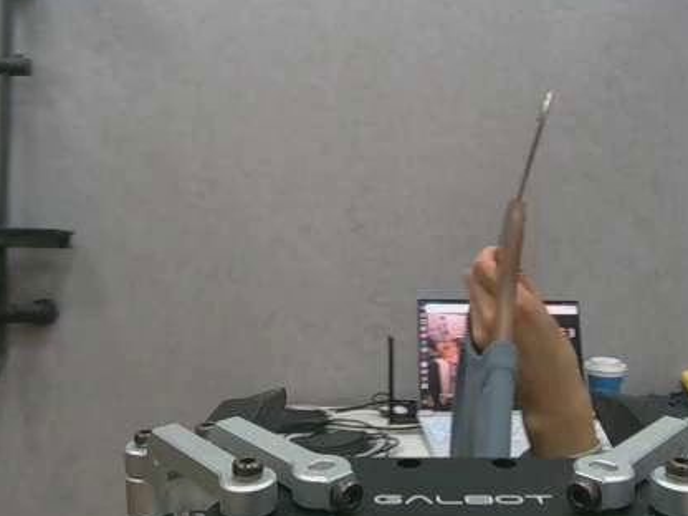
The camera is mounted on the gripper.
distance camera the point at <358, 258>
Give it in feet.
5.1

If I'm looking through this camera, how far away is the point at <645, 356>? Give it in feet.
5.1

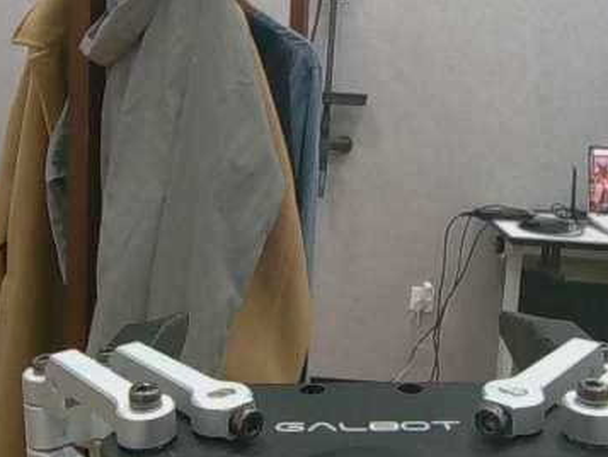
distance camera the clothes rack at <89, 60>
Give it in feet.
2.9

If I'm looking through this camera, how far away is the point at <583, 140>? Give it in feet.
7.9

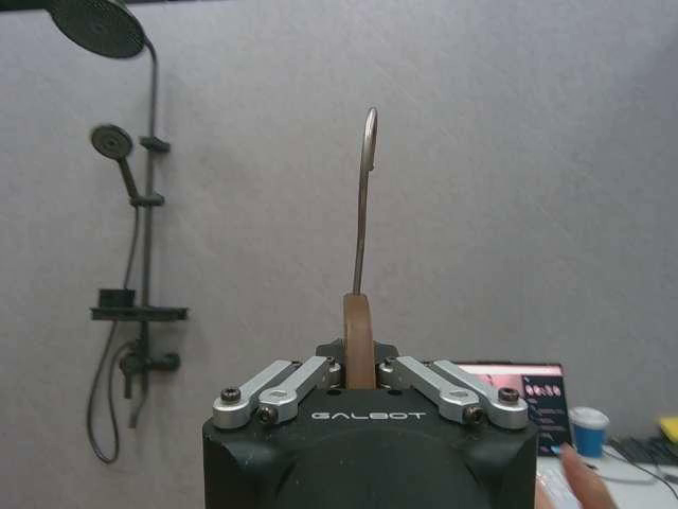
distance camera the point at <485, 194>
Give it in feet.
4.3

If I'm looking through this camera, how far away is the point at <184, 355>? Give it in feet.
4.6

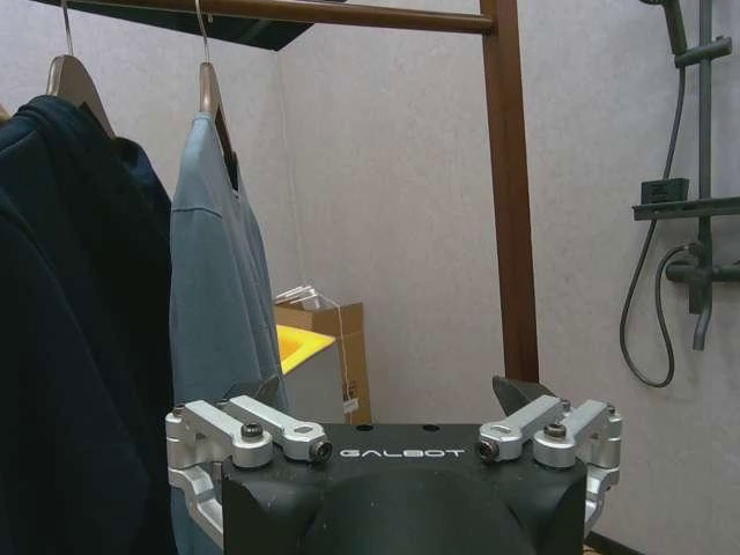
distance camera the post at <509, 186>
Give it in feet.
2.2

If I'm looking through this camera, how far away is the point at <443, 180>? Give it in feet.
6.1

